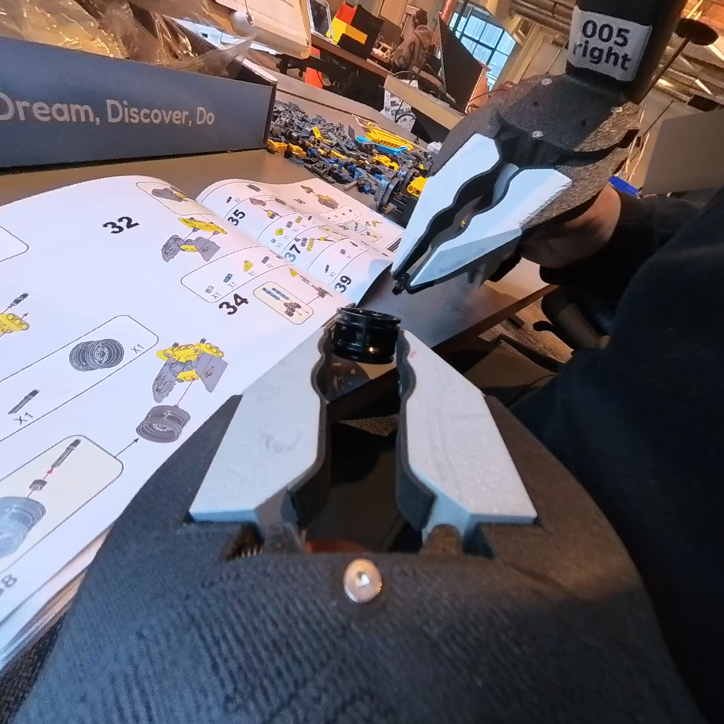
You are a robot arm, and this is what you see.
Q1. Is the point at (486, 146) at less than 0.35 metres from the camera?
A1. Yes

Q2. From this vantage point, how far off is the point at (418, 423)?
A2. 0.084 metres

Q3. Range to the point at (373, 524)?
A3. 0.221 metres

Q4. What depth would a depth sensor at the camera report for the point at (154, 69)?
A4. 0.199 metres

